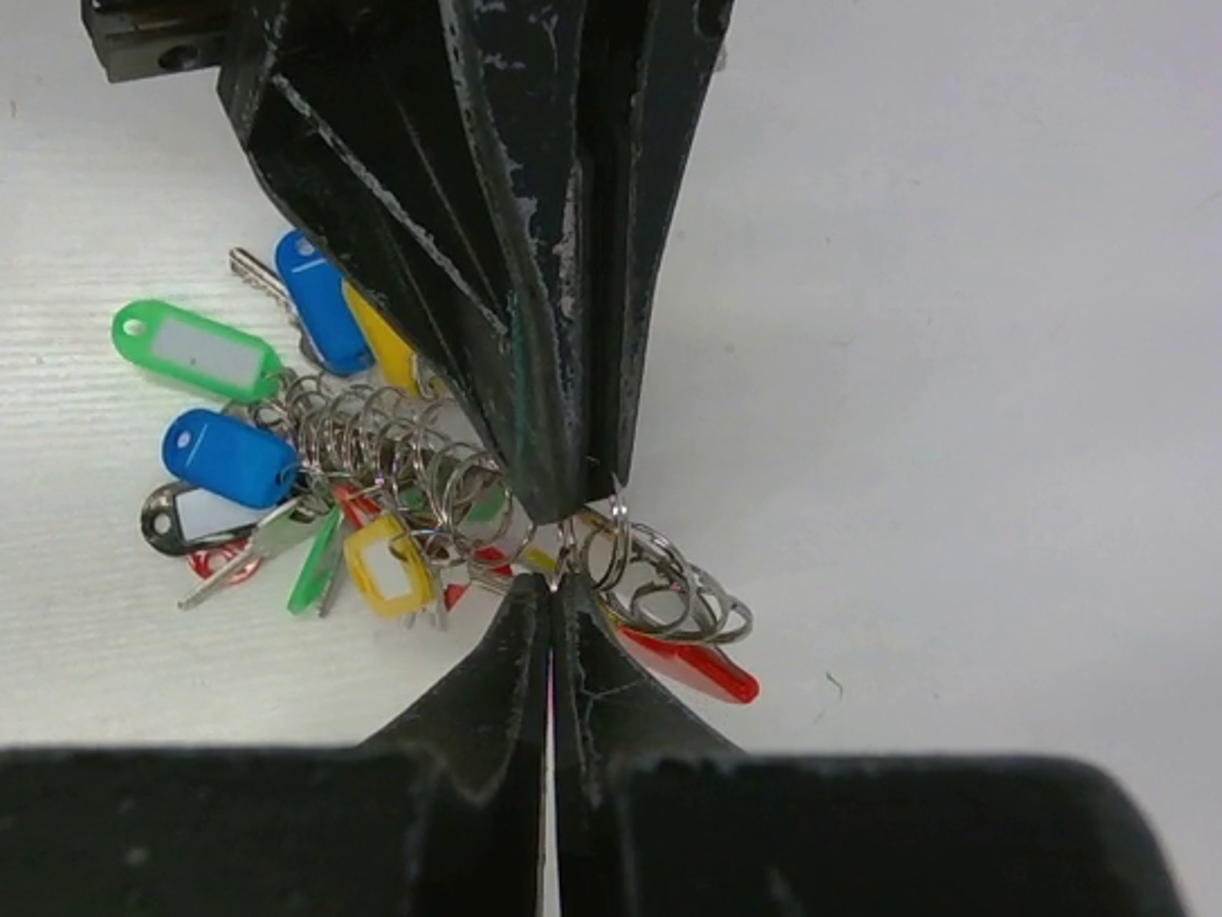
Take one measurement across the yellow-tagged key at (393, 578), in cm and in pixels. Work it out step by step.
True size ≈ 2.4 cm
Edge pixels: (367, 526), (410, 612)
Size in the image = √((410 - 367)² + (612 - 526)²) = 96 px
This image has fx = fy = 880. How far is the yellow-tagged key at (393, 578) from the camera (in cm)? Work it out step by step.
Distance = focal length · true size / size in the image = 880 · 2.4 / 96 = 22.0 cm
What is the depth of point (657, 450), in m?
0.298
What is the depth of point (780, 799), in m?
0.033
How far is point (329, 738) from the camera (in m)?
0.267
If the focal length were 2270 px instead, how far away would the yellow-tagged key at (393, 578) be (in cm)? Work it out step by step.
Distance = focal length · true size / size in the image = 2270 · 2.4 / 96 = 56.8 cm
